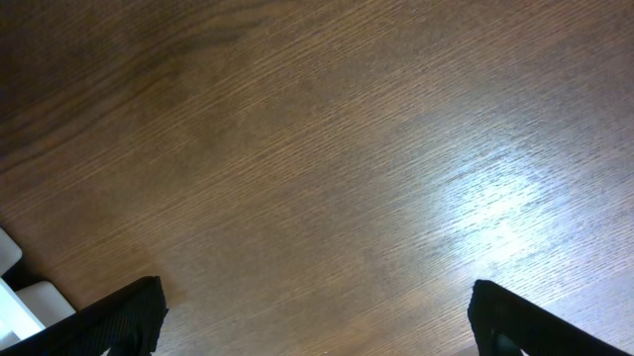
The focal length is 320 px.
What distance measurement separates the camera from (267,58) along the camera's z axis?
20.6 centimetres

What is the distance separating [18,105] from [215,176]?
13.6 centimetres

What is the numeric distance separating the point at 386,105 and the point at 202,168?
0.437ft

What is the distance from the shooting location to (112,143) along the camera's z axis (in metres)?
0.22

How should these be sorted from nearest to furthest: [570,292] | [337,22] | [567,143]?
[337,22], [567,143], [570,292]

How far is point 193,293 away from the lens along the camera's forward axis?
249mm

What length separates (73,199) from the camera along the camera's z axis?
22.8 cm

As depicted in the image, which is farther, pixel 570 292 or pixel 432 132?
pixel 570 292

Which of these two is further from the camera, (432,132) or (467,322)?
(467,322)

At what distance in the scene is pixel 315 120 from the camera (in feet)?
0.71

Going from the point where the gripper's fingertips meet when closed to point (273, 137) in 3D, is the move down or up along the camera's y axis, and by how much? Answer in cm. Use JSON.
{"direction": "up", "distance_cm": 6.1}

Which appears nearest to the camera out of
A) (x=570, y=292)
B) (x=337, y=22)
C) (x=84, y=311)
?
(x=84, y=311)

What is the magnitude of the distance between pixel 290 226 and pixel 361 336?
112mm

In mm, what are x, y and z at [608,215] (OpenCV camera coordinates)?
(218, 28, 236)

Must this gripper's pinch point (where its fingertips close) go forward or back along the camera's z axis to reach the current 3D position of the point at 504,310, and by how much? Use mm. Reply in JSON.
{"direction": "back", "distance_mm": 17}

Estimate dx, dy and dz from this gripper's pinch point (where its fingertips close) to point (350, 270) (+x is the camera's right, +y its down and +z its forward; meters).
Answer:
(0.028, 0.037, 0.150)

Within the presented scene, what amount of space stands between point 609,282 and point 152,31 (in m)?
0.38

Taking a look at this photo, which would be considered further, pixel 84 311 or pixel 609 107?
pixel 609 107

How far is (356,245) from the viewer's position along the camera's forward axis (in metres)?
0.24

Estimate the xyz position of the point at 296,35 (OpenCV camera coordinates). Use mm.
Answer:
(-11, -90, 203)

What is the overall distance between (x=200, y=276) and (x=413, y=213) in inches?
6.59

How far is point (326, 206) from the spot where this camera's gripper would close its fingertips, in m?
0.14

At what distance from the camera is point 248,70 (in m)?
0.21

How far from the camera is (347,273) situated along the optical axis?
246mm

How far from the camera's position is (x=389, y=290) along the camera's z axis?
250 mm

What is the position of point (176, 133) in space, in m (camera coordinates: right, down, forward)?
(-0.093, -0.030, 0.217)

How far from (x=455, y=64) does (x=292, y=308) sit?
0.697 feet
